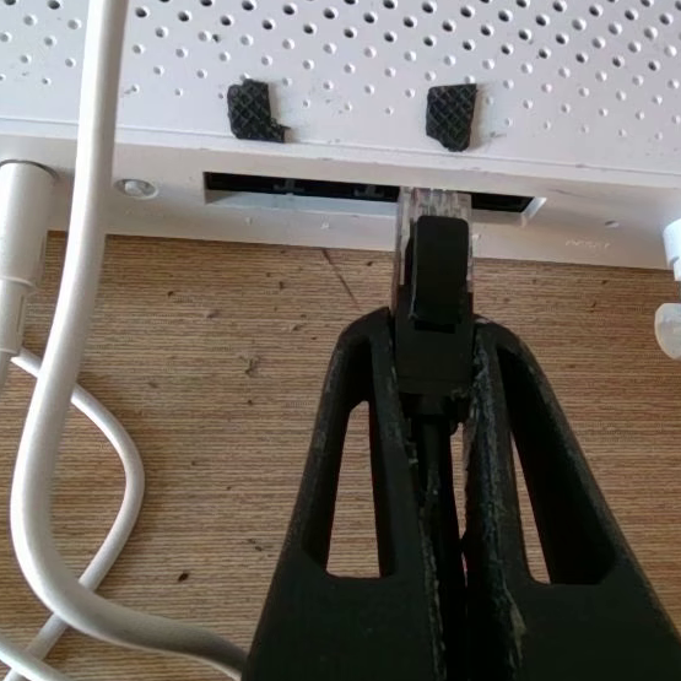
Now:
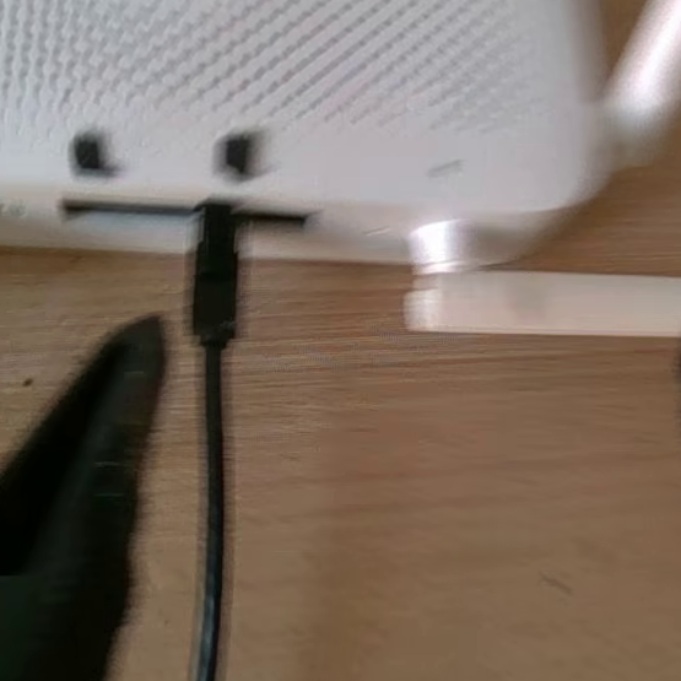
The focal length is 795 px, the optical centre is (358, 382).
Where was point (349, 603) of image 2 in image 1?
out of view
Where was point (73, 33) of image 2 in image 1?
out of view
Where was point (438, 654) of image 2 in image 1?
out of view
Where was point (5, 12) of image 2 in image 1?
out of view
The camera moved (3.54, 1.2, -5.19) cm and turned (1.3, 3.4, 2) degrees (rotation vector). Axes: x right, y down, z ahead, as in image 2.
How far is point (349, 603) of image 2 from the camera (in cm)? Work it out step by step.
Same point in image 1: out of view, so can't triangulate
Depth by eye ≈ 19.4 cm
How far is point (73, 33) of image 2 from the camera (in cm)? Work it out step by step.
Same point in image 1: out of view, so can't triangulate
Depth by eye ≈ 18.6 cm
